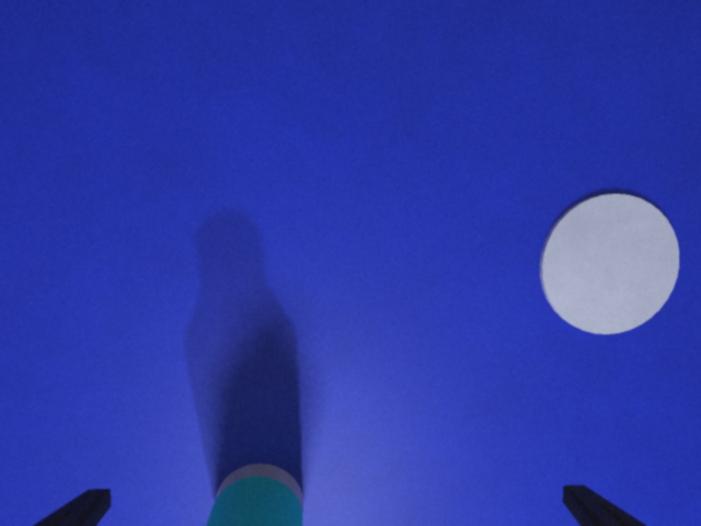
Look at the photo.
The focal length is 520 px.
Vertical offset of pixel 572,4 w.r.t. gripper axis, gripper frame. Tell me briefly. You need 18.2 centimetres up.
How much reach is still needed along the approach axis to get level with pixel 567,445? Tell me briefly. About 21.8 centimetres, forward only.
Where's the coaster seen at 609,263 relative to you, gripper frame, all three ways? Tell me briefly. 17.0 centimetres to the right, 2.8 centimetres up and 21.1 centimetres forward.
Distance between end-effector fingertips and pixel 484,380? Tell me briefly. Distance is 23.9 centimetres.
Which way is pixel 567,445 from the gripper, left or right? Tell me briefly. Right, judging by the image.
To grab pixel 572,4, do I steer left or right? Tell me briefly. My answer: right.
